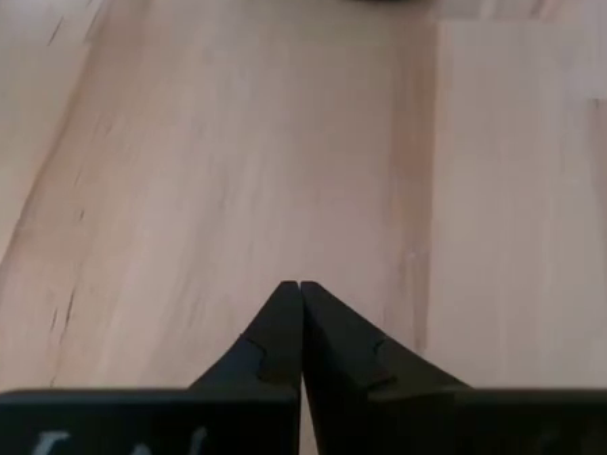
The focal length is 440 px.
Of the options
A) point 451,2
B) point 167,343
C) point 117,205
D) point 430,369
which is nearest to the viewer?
point 430,369

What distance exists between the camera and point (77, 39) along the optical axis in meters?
0.182

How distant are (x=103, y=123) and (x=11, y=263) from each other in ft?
0.201

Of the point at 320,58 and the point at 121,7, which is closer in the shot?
the point at 320,58

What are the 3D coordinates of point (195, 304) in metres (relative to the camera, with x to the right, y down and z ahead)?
(-0.033, 0.023, 0.132)

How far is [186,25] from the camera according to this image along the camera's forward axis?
7.08 inches

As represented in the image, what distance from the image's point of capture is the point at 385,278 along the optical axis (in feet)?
0.431

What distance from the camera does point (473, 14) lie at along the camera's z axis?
6.66 inches

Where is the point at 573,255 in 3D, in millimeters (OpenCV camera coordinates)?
(76, 8, 131)

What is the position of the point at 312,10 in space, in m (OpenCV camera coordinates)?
(0.003, -0.087, 0.177)

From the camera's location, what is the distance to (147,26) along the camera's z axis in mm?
182

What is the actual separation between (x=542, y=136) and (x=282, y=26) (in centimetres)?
10.3

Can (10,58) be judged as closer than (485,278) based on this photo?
No

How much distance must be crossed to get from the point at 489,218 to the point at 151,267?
0.347ft

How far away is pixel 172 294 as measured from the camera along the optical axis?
0.133m

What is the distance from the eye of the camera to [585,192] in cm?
13.8

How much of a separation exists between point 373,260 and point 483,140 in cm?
5.5

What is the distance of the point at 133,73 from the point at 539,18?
0.154m

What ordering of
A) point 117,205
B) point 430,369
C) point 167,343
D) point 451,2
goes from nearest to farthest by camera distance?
point 430,369 → point 167,343 → point 117,205 → point 451,2

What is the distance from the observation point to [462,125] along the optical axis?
15.0 cm

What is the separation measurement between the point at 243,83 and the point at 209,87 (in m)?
0.013

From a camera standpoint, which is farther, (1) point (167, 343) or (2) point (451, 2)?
(2) point (451, 2)

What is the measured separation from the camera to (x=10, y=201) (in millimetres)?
152
